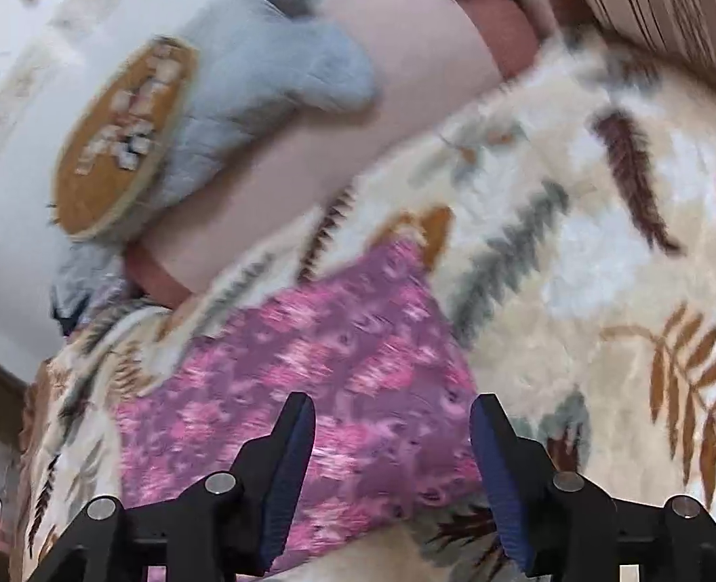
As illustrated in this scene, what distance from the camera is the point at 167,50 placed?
0.564 metres

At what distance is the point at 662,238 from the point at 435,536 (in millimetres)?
288

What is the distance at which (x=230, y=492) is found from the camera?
2.87 inches

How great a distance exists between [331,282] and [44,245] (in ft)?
3.044

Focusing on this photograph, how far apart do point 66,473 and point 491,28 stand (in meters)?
1.028

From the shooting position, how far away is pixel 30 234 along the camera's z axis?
0.847 meters

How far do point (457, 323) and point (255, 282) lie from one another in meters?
0.318

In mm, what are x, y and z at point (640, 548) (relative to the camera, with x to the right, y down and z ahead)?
(53, 49, 54)

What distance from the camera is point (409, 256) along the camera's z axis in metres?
0.417

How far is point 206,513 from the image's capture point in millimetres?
67

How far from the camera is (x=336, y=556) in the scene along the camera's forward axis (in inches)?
10.67

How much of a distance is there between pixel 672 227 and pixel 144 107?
2.180 ft

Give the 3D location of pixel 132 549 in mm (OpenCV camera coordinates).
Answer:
(-45, 50, 61)

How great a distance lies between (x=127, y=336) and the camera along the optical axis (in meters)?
0.684

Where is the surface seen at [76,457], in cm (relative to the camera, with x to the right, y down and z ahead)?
(-50.3, 29.1, 57.3)

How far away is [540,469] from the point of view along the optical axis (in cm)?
7.7

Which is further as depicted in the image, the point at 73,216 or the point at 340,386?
the point at 73,216

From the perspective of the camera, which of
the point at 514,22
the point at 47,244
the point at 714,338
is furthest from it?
the point at 47,244

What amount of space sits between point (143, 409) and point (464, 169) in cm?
51.6

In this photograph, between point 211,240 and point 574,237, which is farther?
point 211,240

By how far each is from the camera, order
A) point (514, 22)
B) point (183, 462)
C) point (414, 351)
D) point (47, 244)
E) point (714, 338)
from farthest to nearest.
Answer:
point (47, 244) → point (514, 22) → point (183, 462) → point (414, 351) → point (714, 338)

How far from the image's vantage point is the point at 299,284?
47.8cm

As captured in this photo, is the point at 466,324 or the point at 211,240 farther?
the point at 211,240
